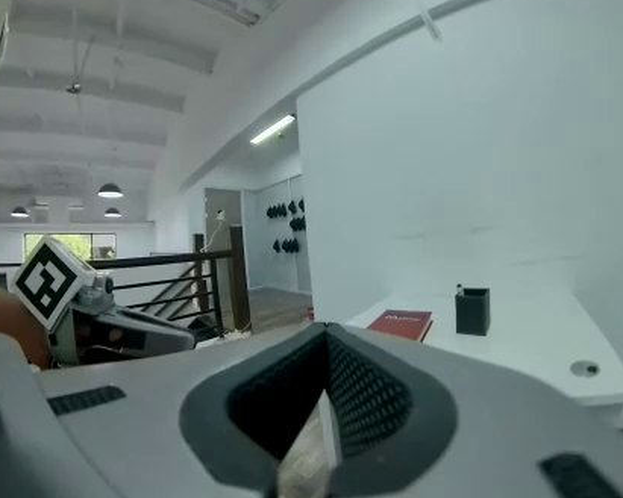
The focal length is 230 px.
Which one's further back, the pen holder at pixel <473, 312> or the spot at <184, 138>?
The spot at <184, 138>.

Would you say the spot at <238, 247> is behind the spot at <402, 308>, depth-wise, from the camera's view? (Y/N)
Y.

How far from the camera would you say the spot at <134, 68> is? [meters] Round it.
2.1 metres.

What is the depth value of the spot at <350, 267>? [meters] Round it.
1.2 metres.

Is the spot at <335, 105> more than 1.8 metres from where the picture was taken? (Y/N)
N.

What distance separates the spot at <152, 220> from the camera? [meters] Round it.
5.6 metres.

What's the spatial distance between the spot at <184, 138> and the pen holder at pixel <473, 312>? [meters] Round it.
4.0 metres.

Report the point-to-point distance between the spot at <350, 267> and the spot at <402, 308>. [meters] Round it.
0.4 metres.

